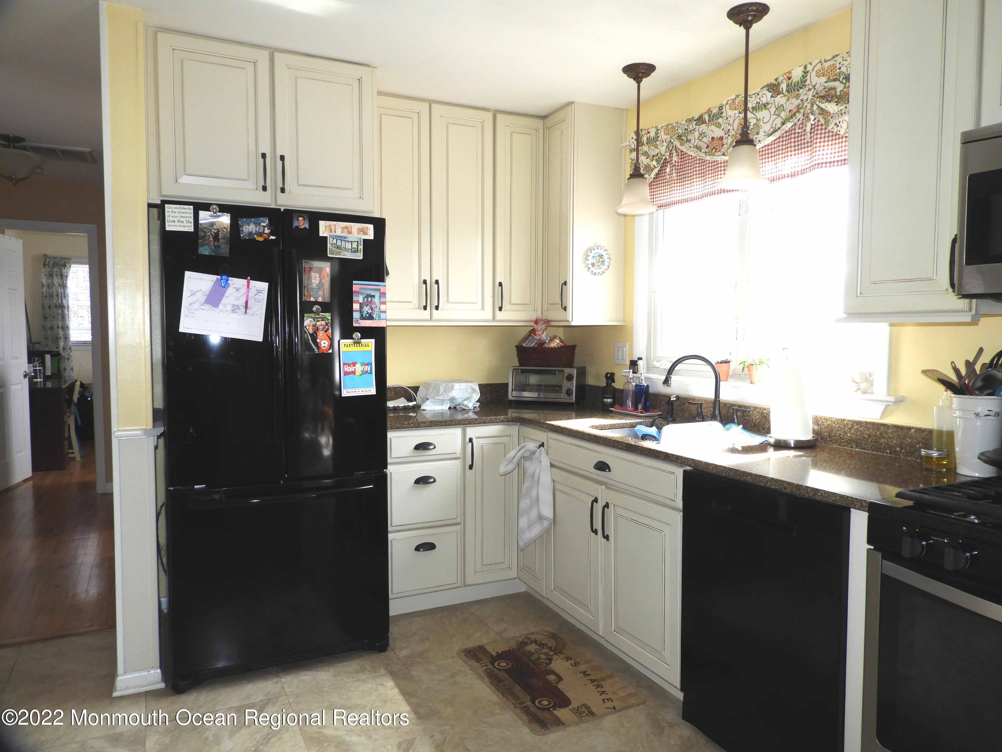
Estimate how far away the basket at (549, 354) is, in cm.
390.0
